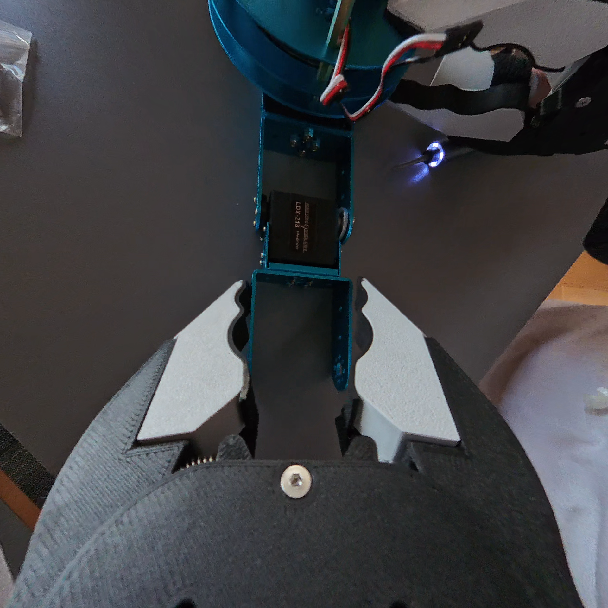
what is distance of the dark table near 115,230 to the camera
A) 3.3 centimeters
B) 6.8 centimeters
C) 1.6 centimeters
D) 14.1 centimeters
D
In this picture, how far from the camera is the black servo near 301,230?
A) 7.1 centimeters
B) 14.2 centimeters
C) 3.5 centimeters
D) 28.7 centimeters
B
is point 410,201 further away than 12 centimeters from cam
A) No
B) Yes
B
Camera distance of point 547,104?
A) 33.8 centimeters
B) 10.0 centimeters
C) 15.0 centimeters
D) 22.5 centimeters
C
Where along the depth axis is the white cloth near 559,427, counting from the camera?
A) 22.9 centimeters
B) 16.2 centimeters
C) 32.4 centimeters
B
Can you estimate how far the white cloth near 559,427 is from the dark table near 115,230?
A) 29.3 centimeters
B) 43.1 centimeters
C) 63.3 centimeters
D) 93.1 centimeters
A
